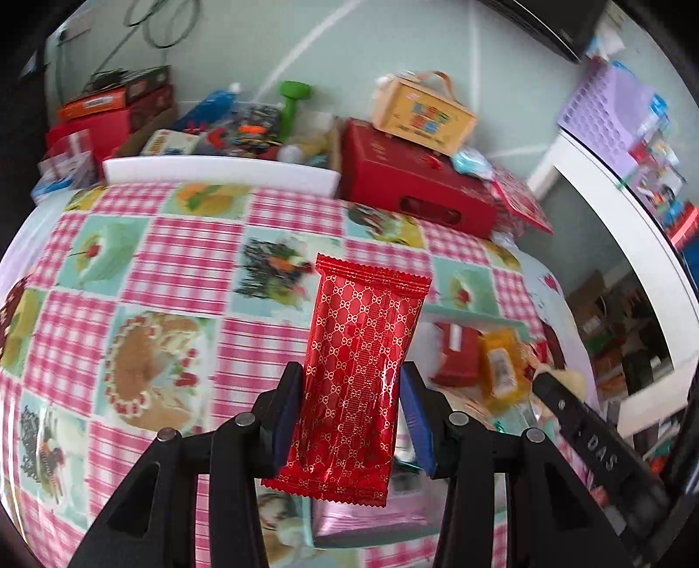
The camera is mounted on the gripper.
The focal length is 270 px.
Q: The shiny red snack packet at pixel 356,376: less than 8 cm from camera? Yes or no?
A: No.
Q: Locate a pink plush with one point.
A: Not in view.
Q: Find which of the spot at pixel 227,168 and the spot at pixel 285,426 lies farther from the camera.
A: The spot at pixel 227,168.
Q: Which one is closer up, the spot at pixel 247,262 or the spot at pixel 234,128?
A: The spot at pixel 247,262.
